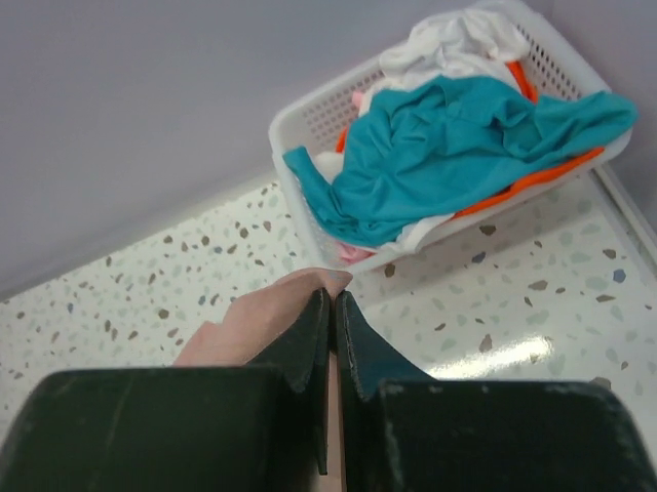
camera to the point at column 550, row 358 distance pls The depth at the point at column 550, row 358 is 42.7 centimetres.
Is the point at column 551, row 136 nearer to the camera than the point at column 98, row 159, or the other way round? Comparing the point at column 98, row 159 and the point at column 551, row 136, the smaller distance from the camera belongs to the point at column 551, row 136.
Estimate how far from the lens the point at column 117, row 164 is. The point at column 117, row 164 is at a depth of 57.9 centimetres.
What's the 3D distance the point at column 98, row 159 to the point at column 230, row 90? The distance from the point at column 98, row 159 to the point at column 230, row 90 is 21.8 centimetres.
Please tell me the depth of the point at column 21, row 169 as seen from the camera. Measured from the camera, the point at column 21, row 169 is 54.7 centimetres away.
